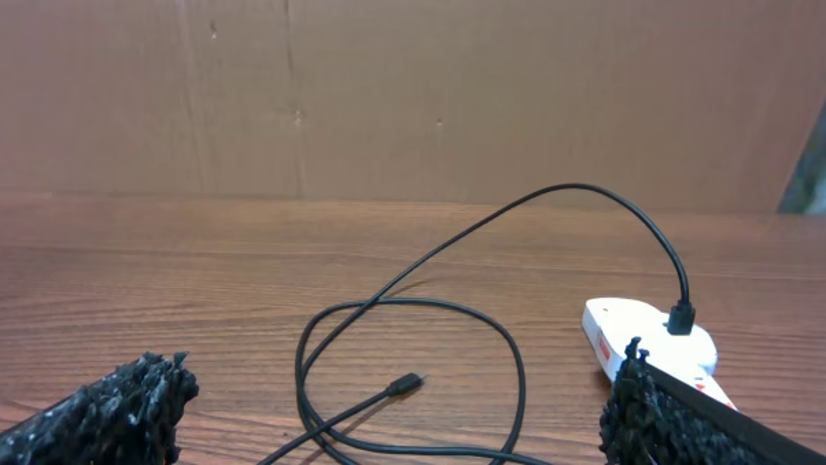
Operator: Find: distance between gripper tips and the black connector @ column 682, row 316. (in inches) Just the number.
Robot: 10.6
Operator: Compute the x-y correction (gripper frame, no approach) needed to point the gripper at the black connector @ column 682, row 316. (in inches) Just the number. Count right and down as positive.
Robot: [7.2, 4.2]
